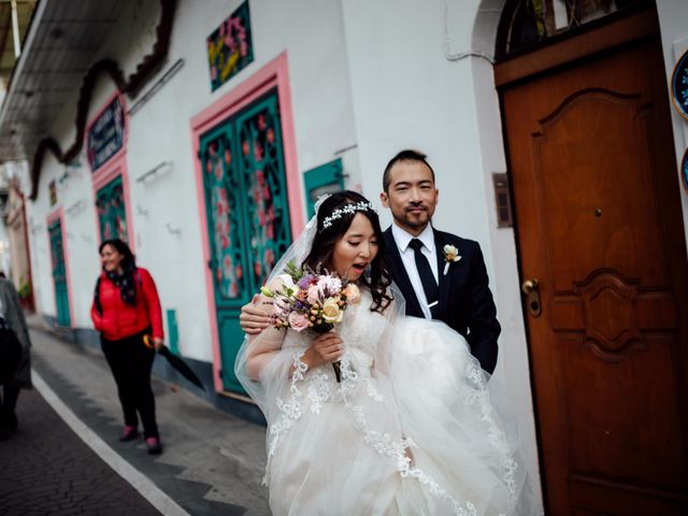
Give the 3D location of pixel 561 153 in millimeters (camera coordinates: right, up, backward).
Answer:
(1273, 613, -3422)

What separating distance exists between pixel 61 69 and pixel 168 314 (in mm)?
5749

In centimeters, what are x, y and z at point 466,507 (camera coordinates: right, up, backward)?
(43, -88, -206)

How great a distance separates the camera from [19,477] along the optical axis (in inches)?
191

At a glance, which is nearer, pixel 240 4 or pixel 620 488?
pixel 620 488

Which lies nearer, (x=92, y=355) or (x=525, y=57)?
(x=525, y=57)

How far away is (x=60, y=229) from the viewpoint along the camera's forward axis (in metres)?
15.4

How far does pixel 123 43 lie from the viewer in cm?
920

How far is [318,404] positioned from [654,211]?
2.05 meters

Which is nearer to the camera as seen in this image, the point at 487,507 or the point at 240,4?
the point at 487,507

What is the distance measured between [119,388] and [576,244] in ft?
13.8

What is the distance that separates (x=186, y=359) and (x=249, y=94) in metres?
3.80

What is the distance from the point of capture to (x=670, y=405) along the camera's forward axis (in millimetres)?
3059

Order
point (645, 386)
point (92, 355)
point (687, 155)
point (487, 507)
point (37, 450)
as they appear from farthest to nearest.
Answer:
point (92, 355)
point (37, 450)
point (645, 386)
point (687, 155)
point (487, 507)

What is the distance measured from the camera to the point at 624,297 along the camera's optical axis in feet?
10.5

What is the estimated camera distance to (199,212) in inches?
284

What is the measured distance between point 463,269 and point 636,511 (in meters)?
1.77

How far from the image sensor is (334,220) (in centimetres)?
236

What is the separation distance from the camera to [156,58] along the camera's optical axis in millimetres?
7684

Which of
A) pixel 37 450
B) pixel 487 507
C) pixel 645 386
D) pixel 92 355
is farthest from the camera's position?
pixel 92 355

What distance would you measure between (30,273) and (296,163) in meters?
22.3

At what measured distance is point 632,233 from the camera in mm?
3135

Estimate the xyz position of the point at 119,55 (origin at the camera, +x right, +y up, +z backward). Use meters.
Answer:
(-3.62, 3.28, -9.46)
